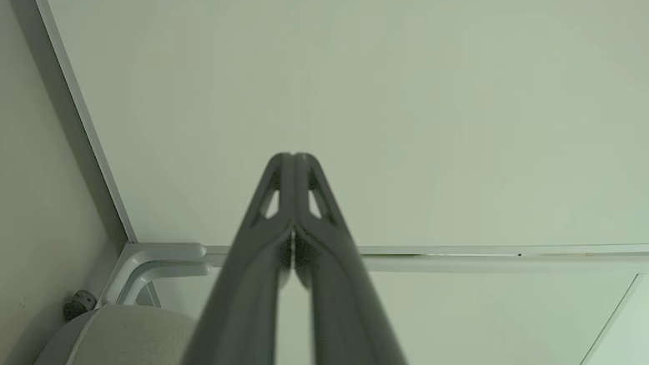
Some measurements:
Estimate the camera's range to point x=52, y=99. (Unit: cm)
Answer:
About 72.9 centimetres.
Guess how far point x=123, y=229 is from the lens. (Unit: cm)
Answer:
Around 93.3 centimetres.
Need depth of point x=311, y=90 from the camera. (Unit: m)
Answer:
It's about 0.694 metres away.
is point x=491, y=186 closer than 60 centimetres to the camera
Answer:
no
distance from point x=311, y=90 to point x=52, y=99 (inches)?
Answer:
About 19.9 inches apart.
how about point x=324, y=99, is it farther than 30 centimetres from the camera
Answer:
yes
